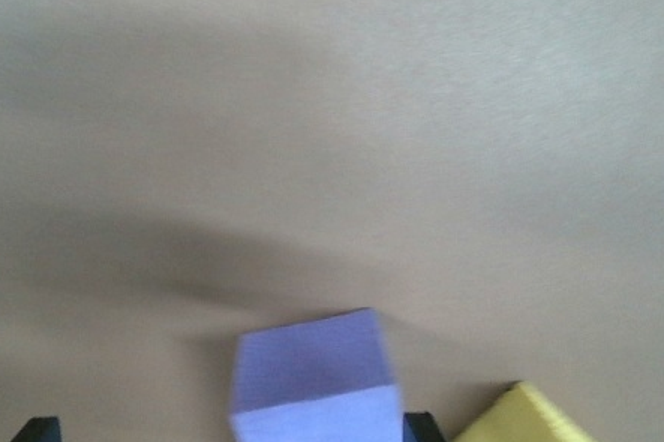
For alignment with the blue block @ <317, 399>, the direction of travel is right.
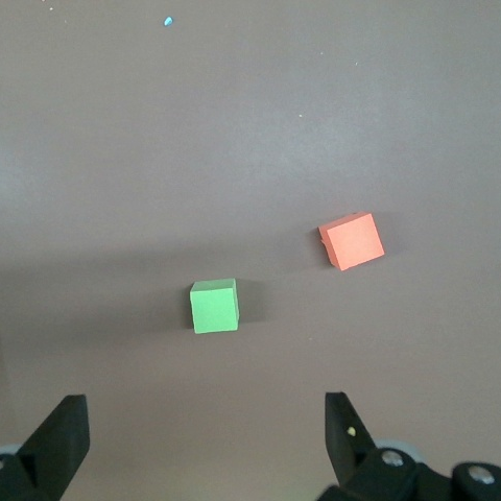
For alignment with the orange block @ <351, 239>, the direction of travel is right.
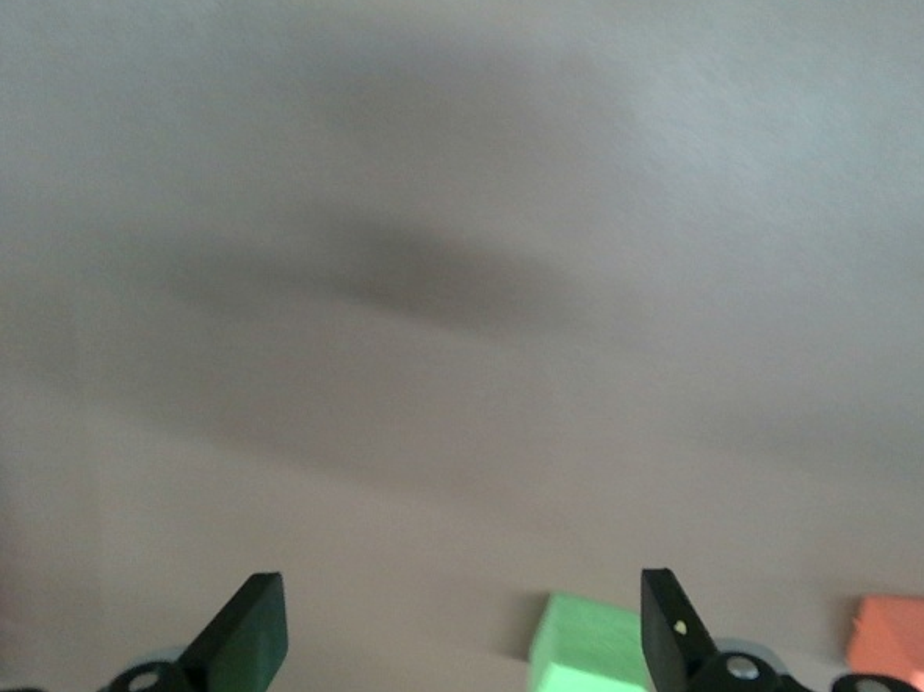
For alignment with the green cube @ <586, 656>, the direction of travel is right.
